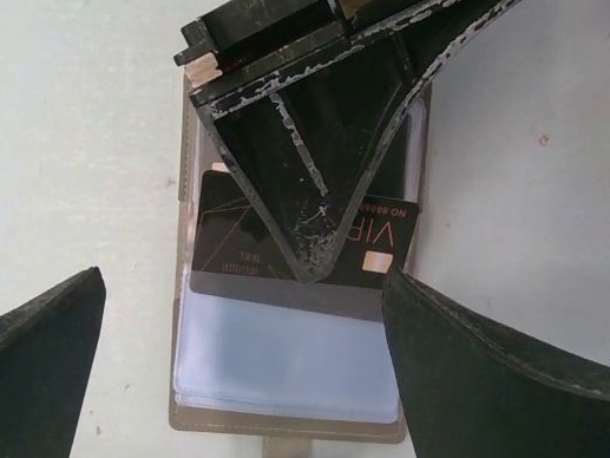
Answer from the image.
What's the 3D distance pixel x=596, y=244 to pixel x=485, y=143?
[A] 11.5 inches
[B] 24.2 inches
[C] 5.4 inches
[D] 2.6 inches
Answer: [D] 2.6 inches
Give me the depth of pixel x=58, y=211.
[A] 3.9 inches
[B] 18.5 inches
[C] 8.5 inches
[D] 1.8 inches
Answer: [C] 8.5 inches
So how far is pixel x=513, y=162 from pixel x=445, y=362?
[A] 8.5 inches
[B] 5.8 inches
Answer: [B] 5.8 inches
Which is at less depth: pixel x=584, y=202 or pixel x=445, y=362?
[A] pixel x=445, y=362
[B] pixel x=584, y=202
Answer: [A] pixel x=445, y=362
